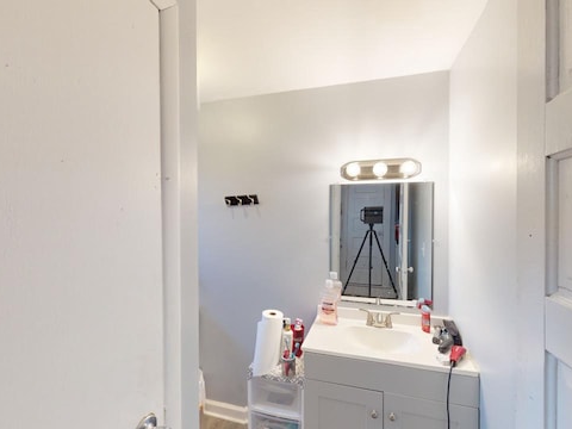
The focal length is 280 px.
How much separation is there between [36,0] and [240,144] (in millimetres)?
1531

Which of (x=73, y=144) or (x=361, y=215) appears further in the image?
(x=361, y=215)

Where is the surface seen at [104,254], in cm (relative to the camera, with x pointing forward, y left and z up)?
(49, 32, -7)

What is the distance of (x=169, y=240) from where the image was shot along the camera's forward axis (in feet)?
2.11

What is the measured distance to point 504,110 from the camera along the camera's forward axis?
890mm

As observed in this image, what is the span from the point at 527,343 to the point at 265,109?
1.72m

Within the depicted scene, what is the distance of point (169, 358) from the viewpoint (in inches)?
25.1

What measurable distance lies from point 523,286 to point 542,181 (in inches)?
8.5

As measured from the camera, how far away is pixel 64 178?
0.42 m

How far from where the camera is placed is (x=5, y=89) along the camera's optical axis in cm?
35

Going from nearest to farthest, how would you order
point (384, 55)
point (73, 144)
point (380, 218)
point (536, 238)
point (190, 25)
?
point (73, 144), point (536, 238), point (190, 25), point (384, 55), point (380, 218)

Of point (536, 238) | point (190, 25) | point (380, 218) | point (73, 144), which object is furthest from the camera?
point (380, 218)

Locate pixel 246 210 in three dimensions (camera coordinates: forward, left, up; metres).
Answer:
(1.91, 0.28, 0.03)

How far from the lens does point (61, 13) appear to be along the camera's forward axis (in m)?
0.42

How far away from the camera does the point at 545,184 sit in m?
0.52

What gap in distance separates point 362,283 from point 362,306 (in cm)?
14

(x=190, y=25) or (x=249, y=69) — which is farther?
(x=249, y=69)

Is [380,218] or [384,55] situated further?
[380,218]

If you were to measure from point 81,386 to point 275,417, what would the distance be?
1.45 meters

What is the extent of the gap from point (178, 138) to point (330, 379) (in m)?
1.29

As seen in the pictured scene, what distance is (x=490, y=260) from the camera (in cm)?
102

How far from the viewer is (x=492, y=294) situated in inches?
39.0

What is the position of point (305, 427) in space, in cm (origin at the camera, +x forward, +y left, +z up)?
(138, -10, -105)
